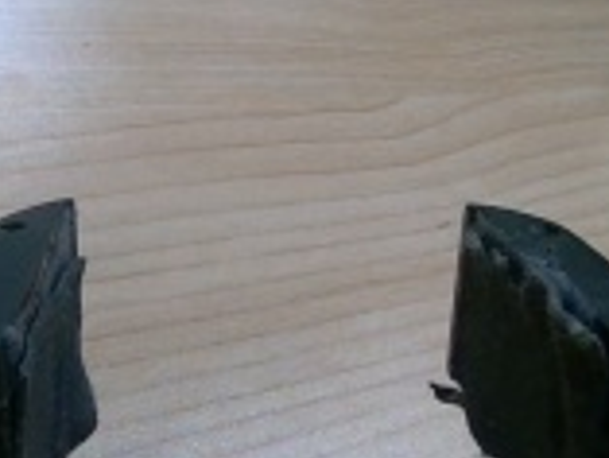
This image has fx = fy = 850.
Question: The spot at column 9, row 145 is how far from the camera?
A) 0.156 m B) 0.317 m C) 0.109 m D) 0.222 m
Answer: A

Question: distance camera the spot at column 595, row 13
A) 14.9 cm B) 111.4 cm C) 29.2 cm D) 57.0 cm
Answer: C

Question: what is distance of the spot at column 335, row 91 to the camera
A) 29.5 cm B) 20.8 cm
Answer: B

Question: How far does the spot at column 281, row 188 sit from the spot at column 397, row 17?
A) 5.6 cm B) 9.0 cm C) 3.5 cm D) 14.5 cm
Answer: B

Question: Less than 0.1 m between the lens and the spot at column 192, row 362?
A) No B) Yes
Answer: A

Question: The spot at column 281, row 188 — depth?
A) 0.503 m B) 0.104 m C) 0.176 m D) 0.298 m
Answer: C

